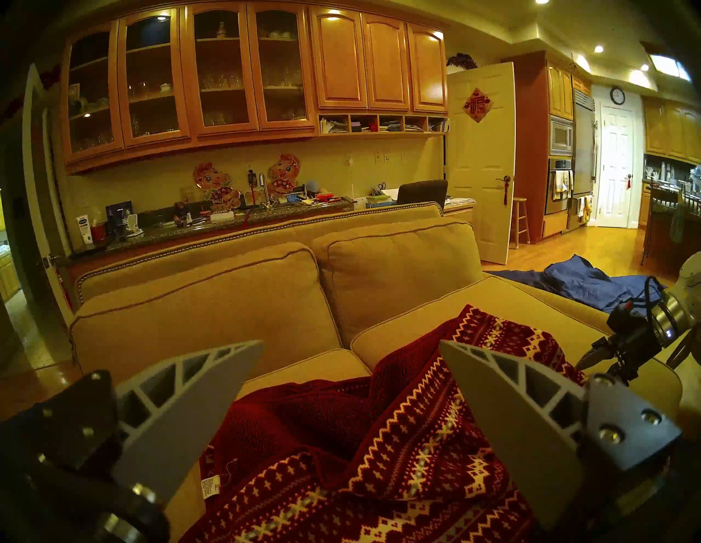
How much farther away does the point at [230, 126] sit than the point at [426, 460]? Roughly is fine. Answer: 1.3 meters
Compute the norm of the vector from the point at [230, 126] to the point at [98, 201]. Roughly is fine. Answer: 1.1 meters
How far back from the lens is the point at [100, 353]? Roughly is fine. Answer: 0.5 meters
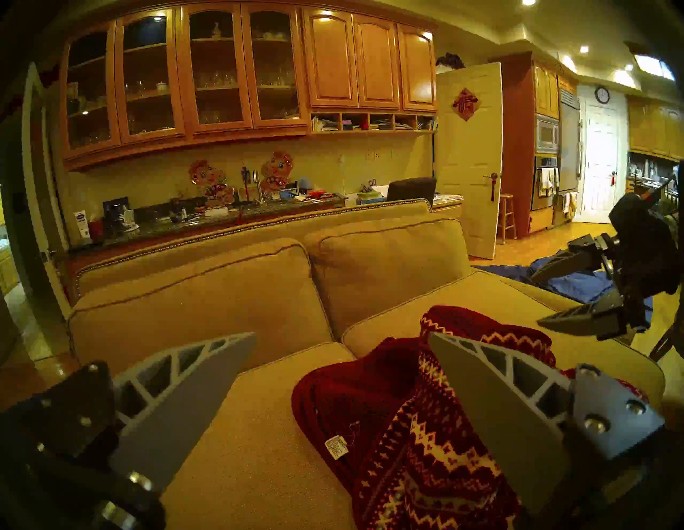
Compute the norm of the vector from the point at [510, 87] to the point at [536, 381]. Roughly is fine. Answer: 4.1 meters
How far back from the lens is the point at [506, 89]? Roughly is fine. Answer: 2.8 meters
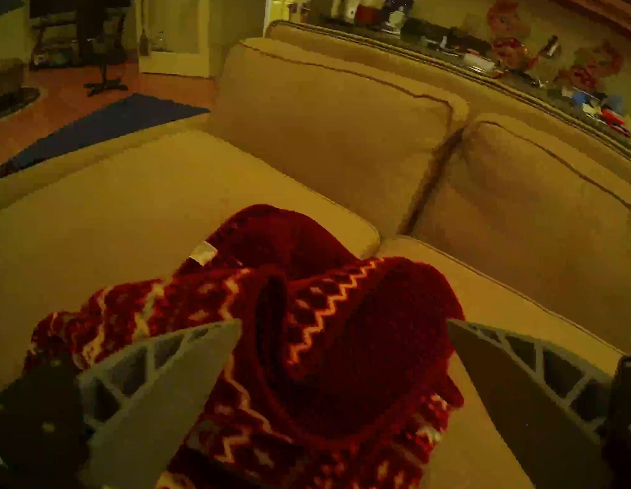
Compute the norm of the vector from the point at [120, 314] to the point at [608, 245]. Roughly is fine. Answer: 0.7 meters
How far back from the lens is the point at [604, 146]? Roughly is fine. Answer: 0.5 meters
